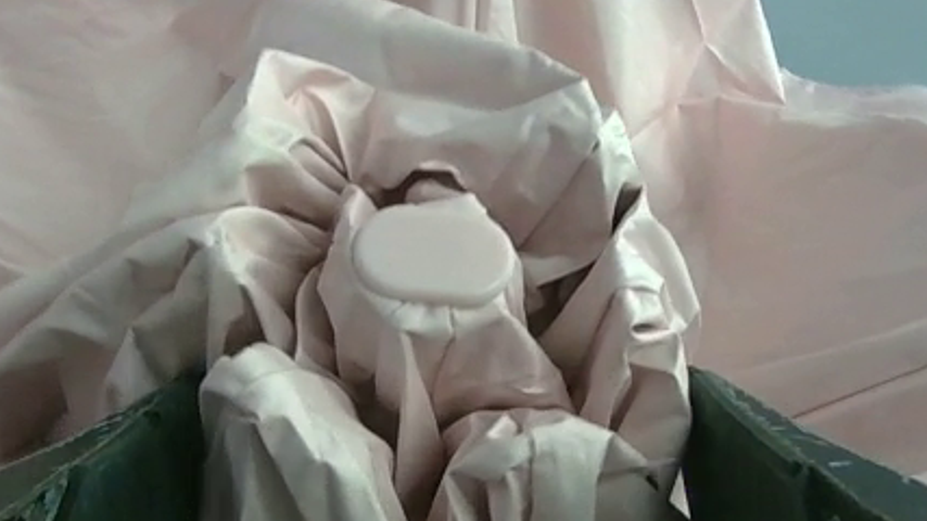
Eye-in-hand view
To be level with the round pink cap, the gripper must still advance 1 centimetre.
